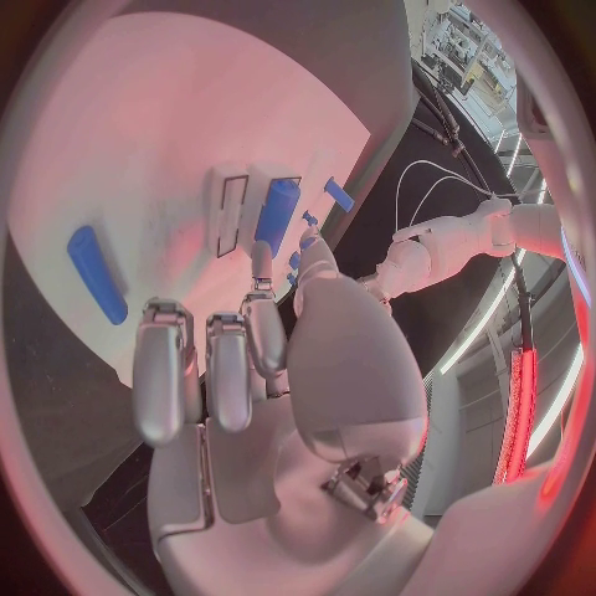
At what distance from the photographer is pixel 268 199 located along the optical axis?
11.8cm

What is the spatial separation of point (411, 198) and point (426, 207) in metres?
0.072

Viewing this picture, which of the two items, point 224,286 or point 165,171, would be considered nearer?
point 165,171

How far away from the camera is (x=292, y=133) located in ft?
0.368

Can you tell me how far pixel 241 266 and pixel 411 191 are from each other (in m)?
0.707

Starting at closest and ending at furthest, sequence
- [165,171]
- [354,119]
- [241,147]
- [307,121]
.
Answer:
[165,171], [241,147], [307,121], [354,119]

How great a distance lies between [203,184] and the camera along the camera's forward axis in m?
0.086

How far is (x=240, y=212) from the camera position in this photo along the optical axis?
4.48 inches

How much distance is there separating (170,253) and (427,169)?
79.5 centimetres

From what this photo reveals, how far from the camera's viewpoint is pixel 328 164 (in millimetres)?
189

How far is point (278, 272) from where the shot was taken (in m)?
0.307

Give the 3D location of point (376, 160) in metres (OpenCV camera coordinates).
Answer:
(0.237, -0.305, 0.373)

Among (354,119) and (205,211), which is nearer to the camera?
(205,211)

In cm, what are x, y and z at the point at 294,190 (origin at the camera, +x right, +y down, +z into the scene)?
(0.2, -6.8, 12.3)

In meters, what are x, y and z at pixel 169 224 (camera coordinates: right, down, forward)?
(-0.075, -0.036, 0.083)

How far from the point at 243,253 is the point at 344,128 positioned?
173 millimetres

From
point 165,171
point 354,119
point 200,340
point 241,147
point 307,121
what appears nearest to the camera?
point 165,171

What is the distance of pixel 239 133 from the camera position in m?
0.081

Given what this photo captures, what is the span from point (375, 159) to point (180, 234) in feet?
1.548

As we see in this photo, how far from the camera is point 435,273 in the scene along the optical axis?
0.286m

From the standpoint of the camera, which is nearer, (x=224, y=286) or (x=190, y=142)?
(x=190, y=142)

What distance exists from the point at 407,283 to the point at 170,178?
1.270 feet

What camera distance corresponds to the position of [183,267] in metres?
0.114
